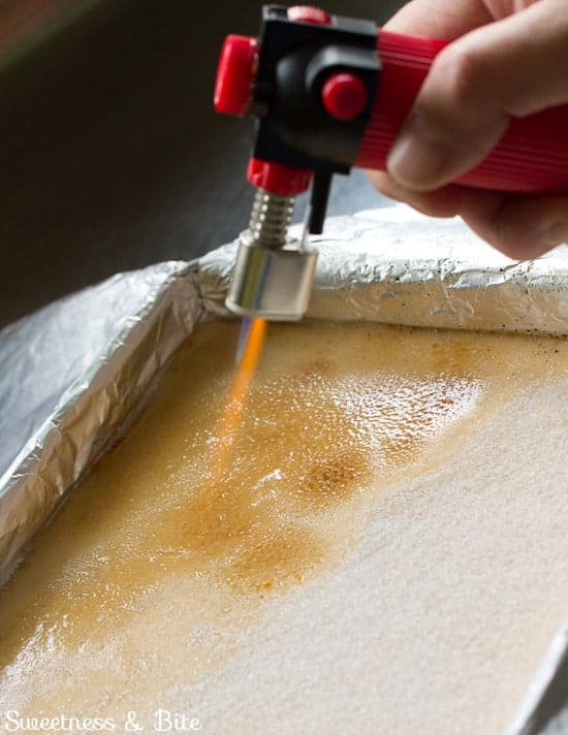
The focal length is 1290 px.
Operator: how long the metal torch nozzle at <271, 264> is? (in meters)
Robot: 0.036 metres
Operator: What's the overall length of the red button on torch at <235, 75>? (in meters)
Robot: 0.021 metres
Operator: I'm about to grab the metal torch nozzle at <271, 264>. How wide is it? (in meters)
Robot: 0.023 metres
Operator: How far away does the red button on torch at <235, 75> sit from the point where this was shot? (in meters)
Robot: 0.343 metres
